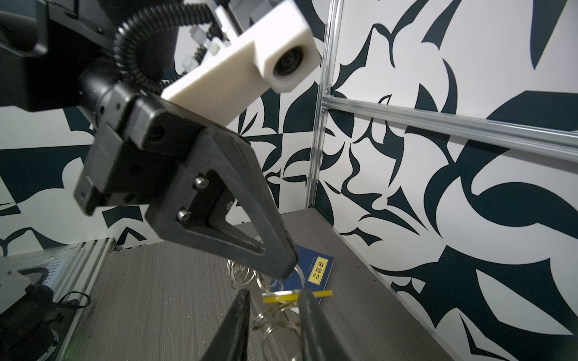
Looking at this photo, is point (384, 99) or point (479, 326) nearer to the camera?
point (479, 326)

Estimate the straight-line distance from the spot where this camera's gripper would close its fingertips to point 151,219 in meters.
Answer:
0.082

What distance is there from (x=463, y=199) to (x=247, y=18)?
0.496 meters

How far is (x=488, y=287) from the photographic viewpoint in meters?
0.376

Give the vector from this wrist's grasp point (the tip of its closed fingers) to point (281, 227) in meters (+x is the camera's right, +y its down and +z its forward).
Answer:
(0.004, -0.029, 0.010)

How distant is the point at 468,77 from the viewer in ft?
1.191

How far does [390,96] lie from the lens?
0.508m

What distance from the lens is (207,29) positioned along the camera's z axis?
0.417 feet

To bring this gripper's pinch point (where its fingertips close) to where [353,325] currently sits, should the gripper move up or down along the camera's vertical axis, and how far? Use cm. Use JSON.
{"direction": "down", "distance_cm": 24.8}

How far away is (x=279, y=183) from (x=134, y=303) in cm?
55.8

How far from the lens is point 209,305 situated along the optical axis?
18.76 inches

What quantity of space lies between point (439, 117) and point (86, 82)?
51.3 cm

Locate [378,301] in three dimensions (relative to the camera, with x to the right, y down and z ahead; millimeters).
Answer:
(257, 278, 504)

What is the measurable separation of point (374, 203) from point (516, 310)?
31.4cm

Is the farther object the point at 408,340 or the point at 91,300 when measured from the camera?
the point at 91,300

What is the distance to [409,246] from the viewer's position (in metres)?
0.511

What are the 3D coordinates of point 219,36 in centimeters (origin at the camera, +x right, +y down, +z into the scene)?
(-3.5, -8.4, 12.4)

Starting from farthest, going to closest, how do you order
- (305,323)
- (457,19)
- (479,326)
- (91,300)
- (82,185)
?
(91,300), (479,326), (457,19), (82,185), (305,323)

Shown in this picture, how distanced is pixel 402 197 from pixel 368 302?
0.852 feet

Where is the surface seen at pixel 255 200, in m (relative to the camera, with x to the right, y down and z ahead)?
(-0.011, 0.009, 0.104)

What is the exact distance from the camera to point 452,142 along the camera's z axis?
401mm

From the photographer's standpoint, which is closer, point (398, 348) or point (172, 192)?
point (172, 192)

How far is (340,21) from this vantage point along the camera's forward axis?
0.625m

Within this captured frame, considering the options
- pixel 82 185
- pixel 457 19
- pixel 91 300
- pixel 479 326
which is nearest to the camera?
pixel 82 185

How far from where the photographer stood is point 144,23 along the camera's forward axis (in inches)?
4.34

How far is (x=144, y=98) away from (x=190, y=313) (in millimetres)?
505

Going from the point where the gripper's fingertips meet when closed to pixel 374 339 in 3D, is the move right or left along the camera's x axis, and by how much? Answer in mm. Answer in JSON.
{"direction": "right", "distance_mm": 209}
